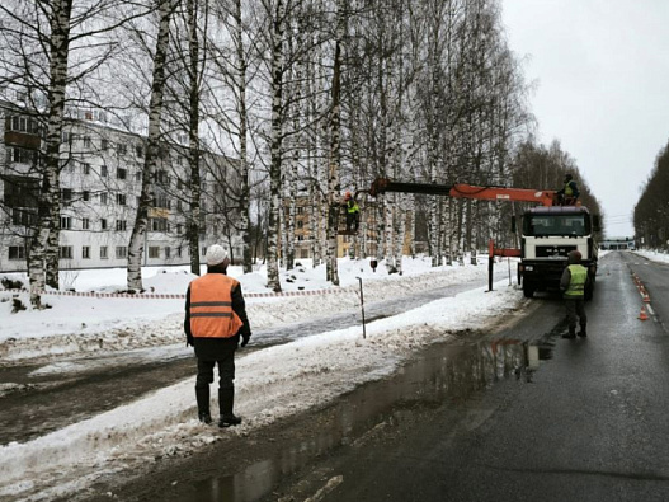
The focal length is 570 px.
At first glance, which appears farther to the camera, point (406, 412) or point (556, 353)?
point (556, 353)

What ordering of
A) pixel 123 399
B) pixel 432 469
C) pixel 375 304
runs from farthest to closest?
pixel 375 304, pixel 123 399, pixel 432 469

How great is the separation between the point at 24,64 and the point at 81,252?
38.7 metres

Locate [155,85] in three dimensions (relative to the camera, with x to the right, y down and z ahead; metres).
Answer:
(-4.66, -4.32, 14.81)

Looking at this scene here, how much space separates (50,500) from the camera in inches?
169

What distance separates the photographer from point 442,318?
1347 centimetres

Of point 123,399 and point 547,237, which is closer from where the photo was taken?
point 123,399

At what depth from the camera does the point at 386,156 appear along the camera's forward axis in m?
27.1

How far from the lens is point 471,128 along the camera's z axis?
106ft

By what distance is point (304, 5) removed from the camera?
20660mm

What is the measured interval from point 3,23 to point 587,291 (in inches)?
732

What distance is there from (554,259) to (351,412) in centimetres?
1406

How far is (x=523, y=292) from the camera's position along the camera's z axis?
19878 mm

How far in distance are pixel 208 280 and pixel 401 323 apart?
24.6 feet

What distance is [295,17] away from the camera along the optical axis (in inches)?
674

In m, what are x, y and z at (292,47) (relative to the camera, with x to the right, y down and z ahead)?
(-1.67, -8.15, 22.42)

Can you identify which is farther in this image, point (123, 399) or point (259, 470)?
point (123, 399)

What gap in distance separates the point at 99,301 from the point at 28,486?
31.0ft

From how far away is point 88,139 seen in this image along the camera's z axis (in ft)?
47.6

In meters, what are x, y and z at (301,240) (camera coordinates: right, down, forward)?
(-4.46, -1.51, 78.65)

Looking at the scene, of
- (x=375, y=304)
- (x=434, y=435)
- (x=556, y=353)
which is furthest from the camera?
(x=375, y=304)

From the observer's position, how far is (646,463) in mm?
4831

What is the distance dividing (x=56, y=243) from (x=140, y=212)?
260 cm
